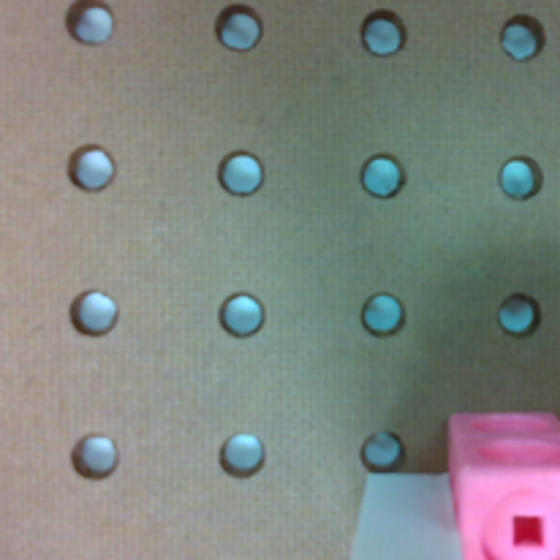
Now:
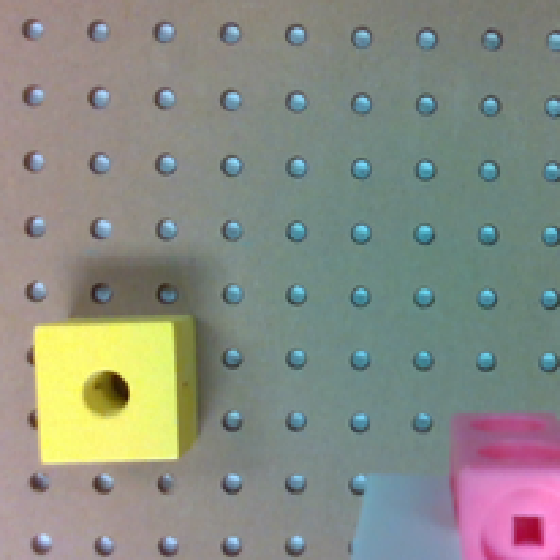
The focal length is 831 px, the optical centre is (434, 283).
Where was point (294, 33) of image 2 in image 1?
out of view
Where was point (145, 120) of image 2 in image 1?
out of view
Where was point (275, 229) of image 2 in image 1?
[42, 164]
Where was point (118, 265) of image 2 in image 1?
out of view
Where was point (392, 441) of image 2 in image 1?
out of view
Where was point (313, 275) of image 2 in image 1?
[133, 269]
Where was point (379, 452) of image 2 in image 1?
out of view
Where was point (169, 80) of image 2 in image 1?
out of view
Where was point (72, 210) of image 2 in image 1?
out of view
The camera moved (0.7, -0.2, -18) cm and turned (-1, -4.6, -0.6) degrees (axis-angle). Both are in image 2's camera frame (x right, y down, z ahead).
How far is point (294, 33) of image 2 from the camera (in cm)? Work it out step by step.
In image 1: out of view, so can't triangulate
Depth ≈ 32.8 cm
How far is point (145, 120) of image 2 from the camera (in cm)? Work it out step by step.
In image 1: out of view, so can't triangulate
Depth ≈ 32.8 cm
